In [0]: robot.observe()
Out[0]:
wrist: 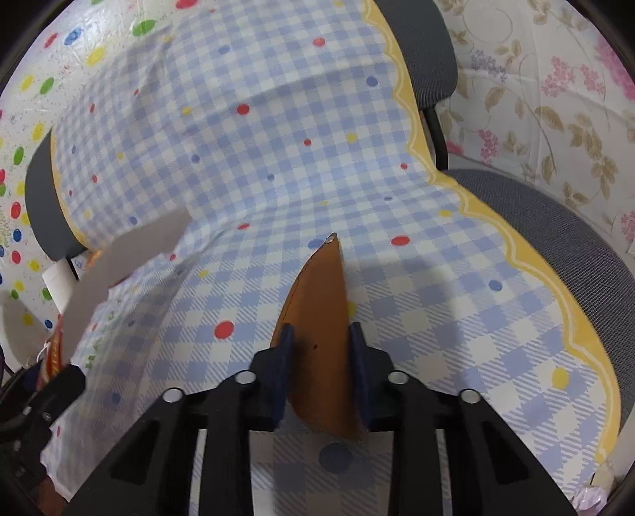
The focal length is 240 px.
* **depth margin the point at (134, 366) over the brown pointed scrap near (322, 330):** 3.2 cm.
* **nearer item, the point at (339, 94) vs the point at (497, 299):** The point at (497, 299).
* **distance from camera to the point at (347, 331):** 11.7 cm.
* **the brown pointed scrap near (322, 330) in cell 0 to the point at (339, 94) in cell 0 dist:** 27.7 cm.
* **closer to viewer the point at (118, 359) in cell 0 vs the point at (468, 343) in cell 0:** The point at (468, 343) in cell 0.
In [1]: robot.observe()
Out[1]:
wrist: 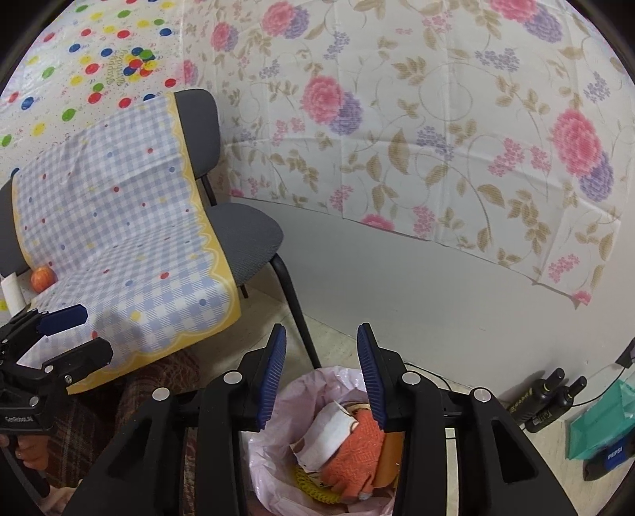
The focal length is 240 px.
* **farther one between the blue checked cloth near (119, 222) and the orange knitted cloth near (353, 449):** The blue checked cloth.
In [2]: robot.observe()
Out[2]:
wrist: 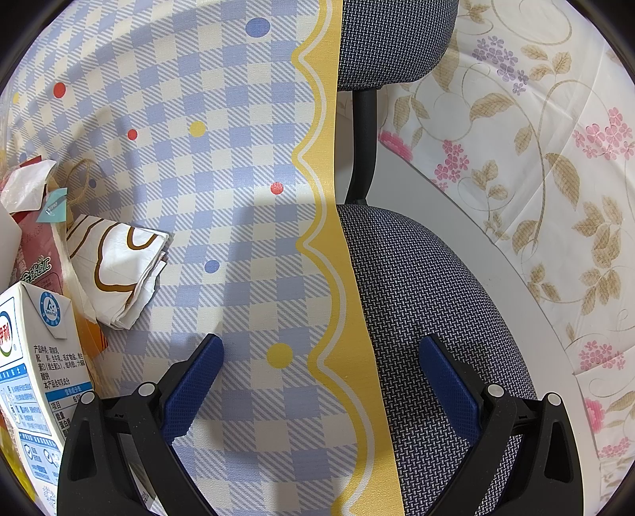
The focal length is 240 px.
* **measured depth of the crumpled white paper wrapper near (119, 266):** 13.1 cm.
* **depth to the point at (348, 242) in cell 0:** 20.8 cm.
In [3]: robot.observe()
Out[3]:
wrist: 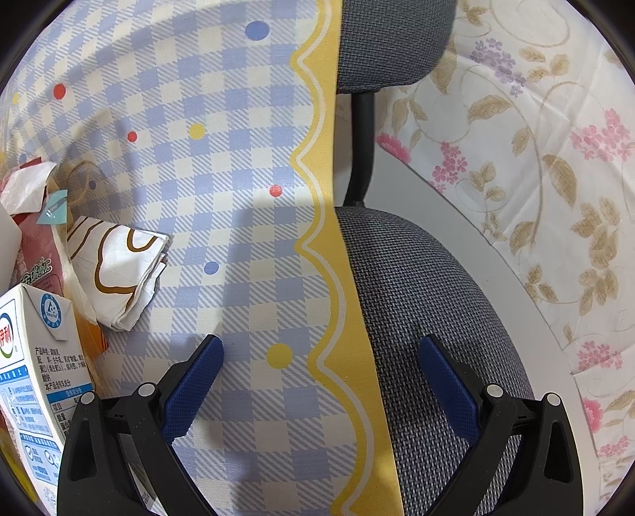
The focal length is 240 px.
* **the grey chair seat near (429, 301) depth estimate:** 13.2 cm.
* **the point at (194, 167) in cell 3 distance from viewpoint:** 15.5 cm.
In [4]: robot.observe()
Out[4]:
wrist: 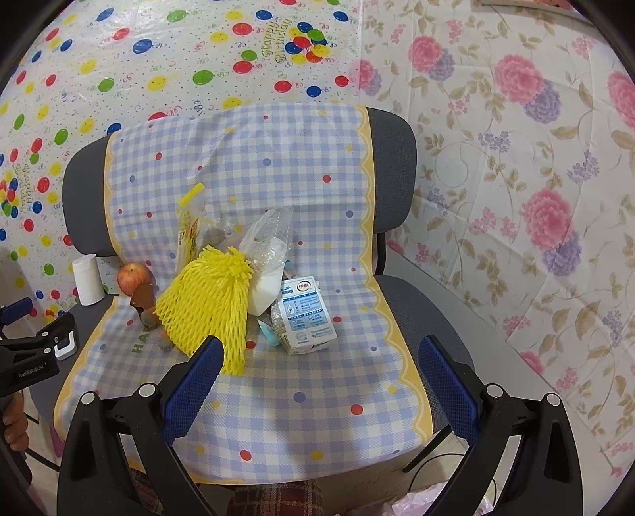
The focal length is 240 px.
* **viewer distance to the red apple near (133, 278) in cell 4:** 41.2 cm.
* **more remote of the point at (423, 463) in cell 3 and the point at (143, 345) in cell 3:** The point at (143, 345) in cell 3.
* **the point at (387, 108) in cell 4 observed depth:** 57.2 cm.
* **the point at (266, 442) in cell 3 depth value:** 8.7 cm.
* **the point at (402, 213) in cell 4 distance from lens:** 50.0 cm.
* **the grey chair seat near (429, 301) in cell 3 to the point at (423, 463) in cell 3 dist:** 9.0 cm.
